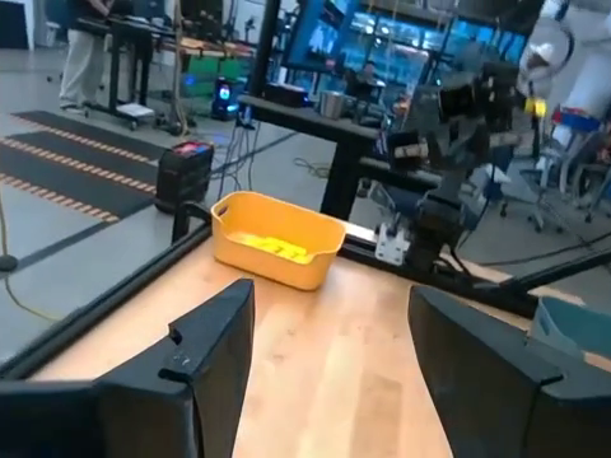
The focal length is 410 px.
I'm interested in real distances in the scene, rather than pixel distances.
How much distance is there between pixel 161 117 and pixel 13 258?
3.492 m

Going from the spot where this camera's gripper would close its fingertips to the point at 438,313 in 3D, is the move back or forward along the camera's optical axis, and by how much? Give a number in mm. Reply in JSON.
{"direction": "back", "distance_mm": 22}

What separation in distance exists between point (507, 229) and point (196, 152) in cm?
284.9

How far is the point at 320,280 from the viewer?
0.635 meters

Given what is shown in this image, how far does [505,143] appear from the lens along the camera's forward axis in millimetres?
512

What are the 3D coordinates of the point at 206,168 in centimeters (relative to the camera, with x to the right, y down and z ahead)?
(-68.6, -41.9, 285.7)

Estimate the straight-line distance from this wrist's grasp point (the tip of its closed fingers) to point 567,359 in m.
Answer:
0.054

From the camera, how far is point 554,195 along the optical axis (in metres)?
4.433

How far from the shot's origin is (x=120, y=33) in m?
3.877

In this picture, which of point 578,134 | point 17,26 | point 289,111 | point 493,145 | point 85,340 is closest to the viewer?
point 85,340

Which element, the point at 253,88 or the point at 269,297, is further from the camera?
the point at 253,88

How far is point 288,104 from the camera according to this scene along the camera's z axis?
137.0cm

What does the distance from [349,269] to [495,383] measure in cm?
67.7

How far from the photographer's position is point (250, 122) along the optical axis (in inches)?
61.97

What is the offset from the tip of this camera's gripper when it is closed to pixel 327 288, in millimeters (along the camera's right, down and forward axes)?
(27, 74, 550)

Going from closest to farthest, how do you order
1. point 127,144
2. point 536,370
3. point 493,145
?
1. point 536,370
2. point 493,145
3. point 127,144

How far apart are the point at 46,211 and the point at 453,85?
96.87 inches

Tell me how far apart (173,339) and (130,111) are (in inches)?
185.36

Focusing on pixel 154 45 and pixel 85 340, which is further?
pixel 154 45

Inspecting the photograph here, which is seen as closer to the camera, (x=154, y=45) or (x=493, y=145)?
(x=493, y=145)

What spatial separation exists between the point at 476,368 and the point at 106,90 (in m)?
5.067

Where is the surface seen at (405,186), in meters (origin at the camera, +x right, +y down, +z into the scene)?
(0.322, -0.137, 1.338)

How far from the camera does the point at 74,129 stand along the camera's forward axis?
12.397ft

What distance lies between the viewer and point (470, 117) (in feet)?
1.739

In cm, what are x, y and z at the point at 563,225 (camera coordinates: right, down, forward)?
(248.0, -3.0, 398.1)

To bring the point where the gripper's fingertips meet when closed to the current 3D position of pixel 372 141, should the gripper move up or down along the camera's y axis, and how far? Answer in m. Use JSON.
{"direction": "up", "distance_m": 0.294}

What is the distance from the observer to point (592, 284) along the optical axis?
10.143 feet
